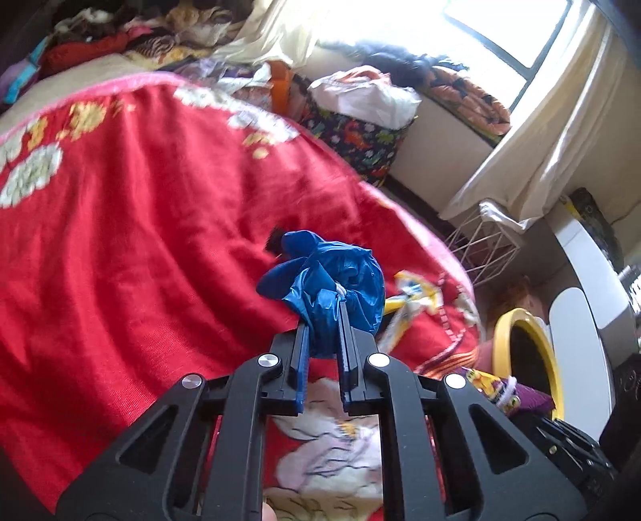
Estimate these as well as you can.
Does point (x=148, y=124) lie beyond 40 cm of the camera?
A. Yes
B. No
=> B
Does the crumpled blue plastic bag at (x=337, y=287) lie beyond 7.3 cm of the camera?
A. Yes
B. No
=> A
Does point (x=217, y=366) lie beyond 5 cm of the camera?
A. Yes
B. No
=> A
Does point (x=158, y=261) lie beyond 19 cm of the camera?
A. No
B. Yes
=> A
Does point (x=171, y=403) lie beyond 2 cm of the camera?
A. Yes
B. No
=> A
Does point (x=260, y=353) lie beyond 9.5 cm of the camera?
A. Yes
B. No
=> A
